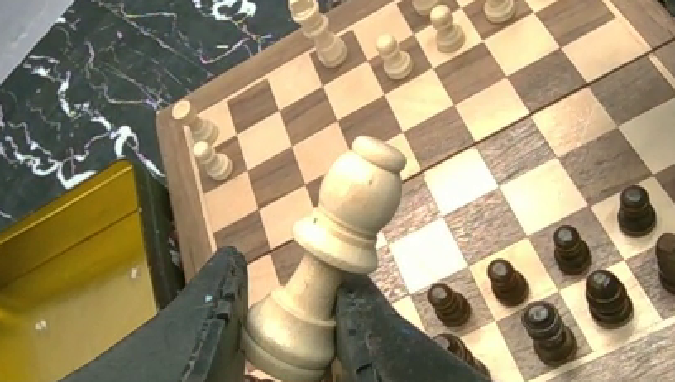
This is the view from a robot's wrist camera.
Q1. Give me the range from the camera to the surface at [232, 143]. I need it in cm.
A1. 43.8 centimetres

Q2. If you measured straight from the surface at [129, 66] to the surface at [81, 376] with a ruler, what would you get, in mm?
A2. 505 millimetres

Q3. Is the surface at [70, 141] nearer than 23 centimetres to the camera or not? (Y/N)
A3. N

